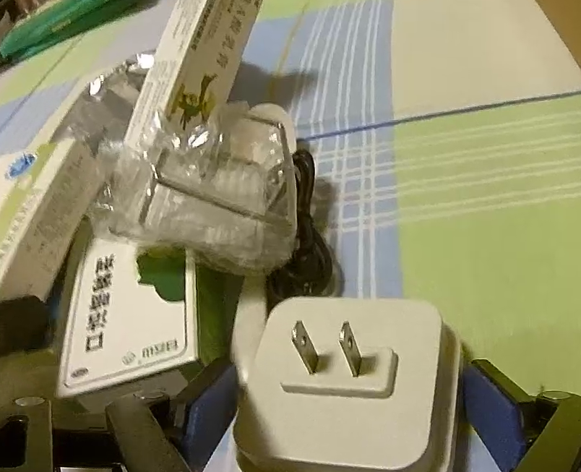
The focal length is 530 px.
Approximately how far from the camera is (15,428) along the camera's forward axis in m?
0.081

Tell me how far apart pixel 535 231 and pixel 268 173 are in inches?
4.25

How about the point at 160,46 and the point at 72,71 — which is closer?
the point at 160,46

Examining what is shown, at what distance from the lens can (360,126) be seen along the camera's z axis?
0.281 m

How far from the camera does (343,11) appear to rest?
1.298ft

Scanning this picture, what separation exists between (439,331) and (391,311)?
0.046 ft

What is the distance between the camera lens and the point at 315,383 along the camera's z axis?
12.3 centimetres

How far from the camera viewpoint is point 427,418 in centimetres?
11.3

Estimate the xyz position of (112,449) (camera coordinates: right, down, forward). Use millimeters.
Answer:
(-33, 38, 89)

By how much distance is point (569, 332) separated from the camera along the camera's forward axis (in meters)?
0.163

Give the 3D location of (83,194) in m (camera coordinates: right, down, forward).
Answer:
(-0.094, -0.019, 0.234)

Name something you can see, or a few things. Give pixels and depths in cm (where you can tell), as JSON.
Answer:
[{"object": "coiled black cable", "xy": [308, 238]}, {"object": "crinkled clear plastic wrapper", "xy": [214, 189]}, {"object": "tabletop", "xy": [496, 233], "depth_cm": 20.4}]

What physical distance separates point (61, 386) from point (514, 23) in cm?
33.1

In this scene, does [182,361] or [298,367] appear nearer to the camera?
[298,367]

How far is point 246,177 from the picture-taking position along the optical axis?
0.675ft

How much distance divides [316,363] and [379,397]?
1.8 centimetres

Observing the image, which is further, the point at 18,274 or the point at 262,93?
the point at 262,93

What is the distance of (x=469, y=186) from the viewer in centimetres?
22.7
